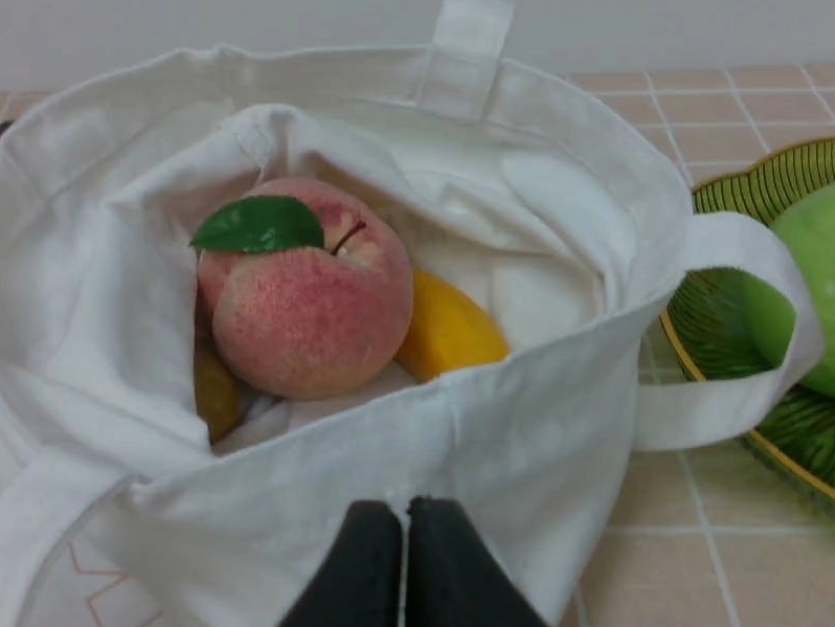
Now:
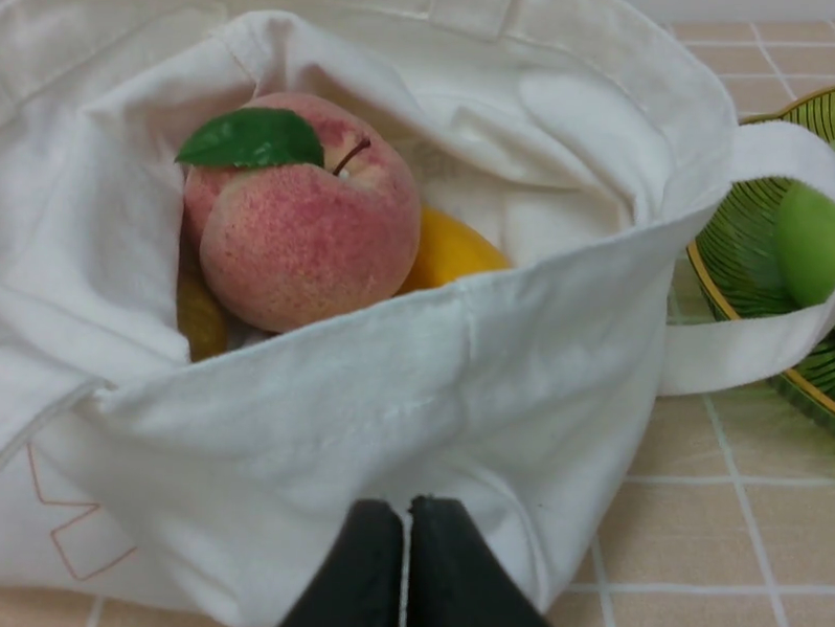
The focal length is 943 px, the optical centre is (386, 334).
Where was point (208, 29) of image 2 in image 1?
[217, 123]
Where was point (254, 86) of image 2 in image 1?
[259, 172]
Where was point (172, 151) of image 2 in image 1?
[186, 233]
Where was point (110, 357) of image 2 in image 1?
[138, 443]
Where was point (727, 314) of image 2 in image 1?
[694, 375]
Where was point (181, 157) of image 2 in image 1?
[195, 242]
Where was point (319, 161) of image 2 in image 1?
[320, 243]
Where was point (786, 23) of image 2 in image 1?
[761, 70]
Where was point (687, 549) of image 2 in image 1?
[662, 592]
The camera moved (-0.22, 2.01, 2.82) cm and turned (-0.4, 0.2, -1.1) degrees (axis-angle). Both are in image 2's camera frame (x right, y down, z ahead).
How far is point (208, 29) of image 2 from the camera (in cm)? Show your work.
Match in image 1: (217, 123)
Lens distortion: small
With the camera's turn undone = (217, 123) rotated by (0.4, -0.2, 1.1) degrees = (217, 113)
Shift in y = 113 - 29 = 84 px
Pixels from centre = 113 - 334 = -221 px
Depth = (focal length * move down - pixels from centre * move ahead) / shift = (943 * 2.01 - (-221) * 2.82) / 84 = (1895.43 - (-623.22)) / 84 = 2518.65 / 84 = 30.0 cm
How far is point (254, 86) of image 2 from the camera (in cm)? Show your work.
Match in image 1: (259, 172)
Lens distortion: small
With the camera's turn undone = (259, 172) rotated by (0.4, -0.2, 1.1) degrees = (259, 163)
Shift in y = 163 - 86 = 77 px
Pixels from centre = 163 - 334 = -171 px
Depth = (focal length * move down - pixels from centre * move ahead) / shift = (943 * 2.01 - (-171) * 2.82) / 77 = (1895.43 - (-482.22)) / 77 = 2377.65 / 77 = 30.9 cm
